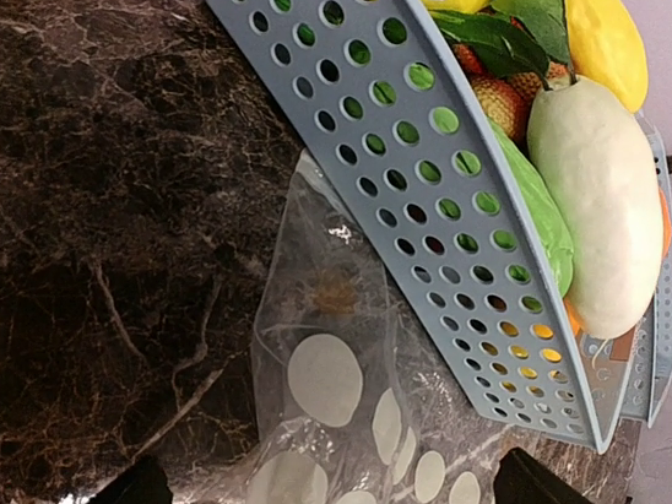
Looking through the camera, the spot at (542, 150) is about 142 mm away.
Measured in 3D, the distance from the spot at (542, 150) to the spot at (179, 443) is 170 mm.
Along the camera's viewing axis, the spot at (177, 427) is 131 mm out.
